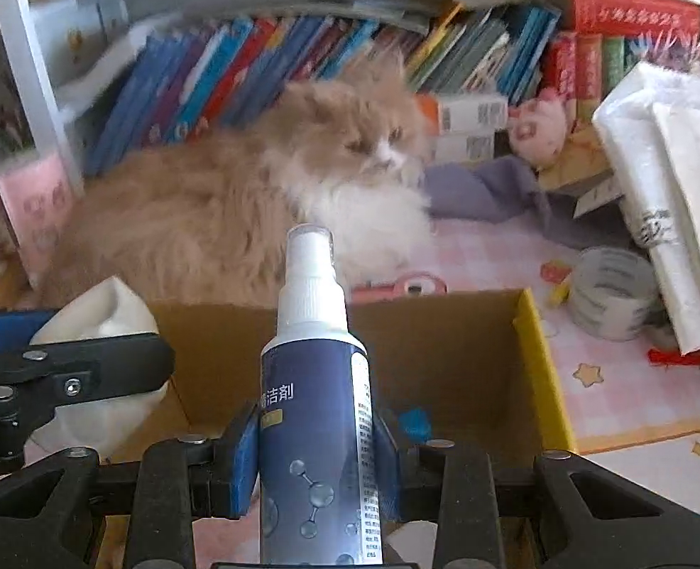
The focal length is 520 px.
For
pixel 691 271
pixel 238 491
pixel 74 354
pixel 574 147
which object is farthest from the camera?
pixel 574 147

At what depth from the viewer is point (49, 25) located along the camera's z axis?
564 mm

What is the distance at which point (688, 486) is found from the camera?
0.946ft

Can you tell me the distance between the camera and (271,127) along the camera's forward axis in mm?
501

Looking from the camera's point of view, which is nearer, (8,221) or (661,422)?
(661,422)

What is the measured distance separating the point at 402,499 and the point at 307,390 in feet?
0.124

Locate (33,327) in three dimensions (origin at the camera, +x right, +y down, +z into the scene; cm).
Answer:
(-12.0, 1.6, 17.6)

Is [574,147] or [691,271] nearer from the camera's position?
[691,271]

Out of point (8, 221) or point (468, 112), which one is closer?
point (8, 221)

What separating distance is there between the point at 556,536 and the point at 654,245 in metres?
0.400

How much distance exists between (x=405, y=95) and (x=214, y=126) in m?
0.281

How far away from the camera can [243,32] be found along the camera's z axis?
1.925 ft

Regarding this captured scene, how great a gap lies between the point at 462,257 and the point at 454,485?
0.464 m

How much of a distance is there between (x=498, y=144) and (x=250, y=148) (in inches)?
12.00

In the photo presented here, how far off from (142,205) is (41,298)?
0.145m

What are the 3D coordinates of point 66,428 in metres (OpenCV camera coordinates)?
(-0.090, 0.046, 0.148)

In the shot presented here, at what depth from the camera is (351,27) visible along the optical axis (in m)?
0.579

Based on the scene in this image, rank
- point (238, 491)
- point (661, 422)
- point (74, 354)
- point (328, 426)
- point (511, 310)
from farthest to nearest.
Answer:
point (661, 422) → point (511, 310) → point (74, 354) → point (328, 426) → point (238, 491)

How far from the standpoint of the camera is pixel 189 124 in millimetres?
651

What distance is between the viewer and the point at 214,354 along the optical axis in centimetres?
32.7

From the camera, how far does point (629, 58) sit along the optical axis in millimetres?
616

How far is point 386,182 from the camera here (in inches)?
19.37

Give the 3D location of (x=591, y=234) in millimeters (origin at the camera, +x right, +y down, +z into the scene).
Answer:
(256, -53, 521)
